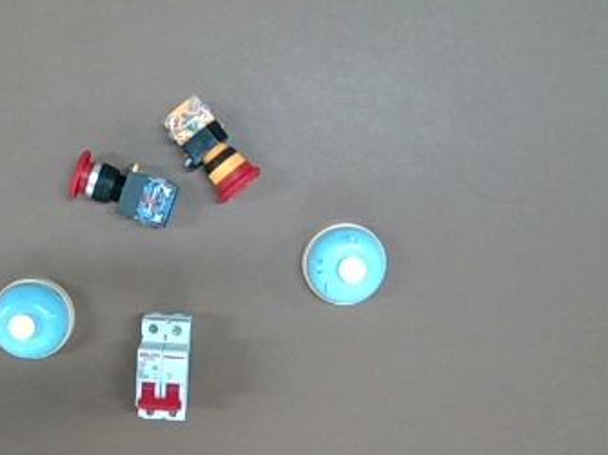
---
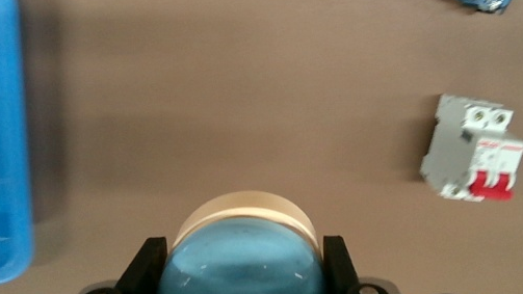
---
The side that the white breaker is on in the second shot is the right.
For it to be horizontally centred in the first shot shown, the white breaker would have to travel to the right.
